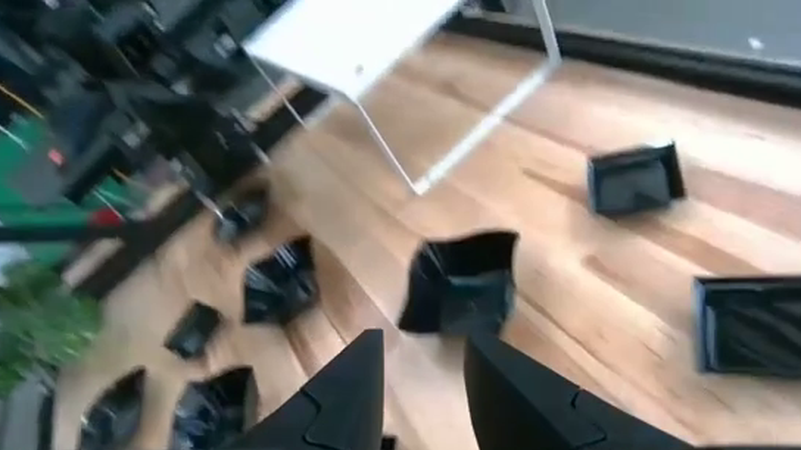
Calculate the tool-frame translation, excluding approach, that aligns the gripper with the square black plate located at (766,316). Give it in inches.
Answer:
right 7.9 inches, down 2.5 inches
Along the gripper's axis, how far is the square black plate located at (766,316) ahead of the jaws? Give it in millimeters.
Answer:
138 millimeters
